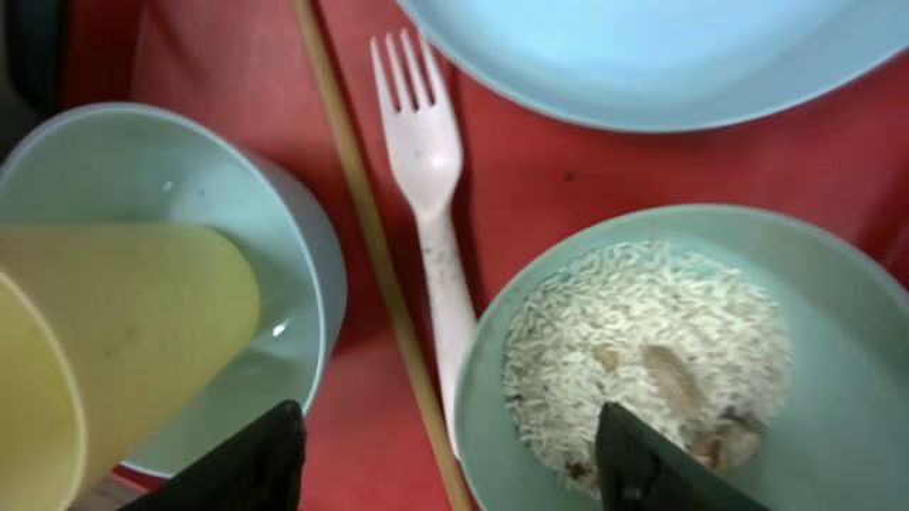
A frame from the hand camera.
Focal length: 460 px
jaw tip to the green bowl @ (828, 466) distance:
131 millimeters
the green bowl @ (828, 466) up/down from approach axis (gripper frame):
48 millimeters down
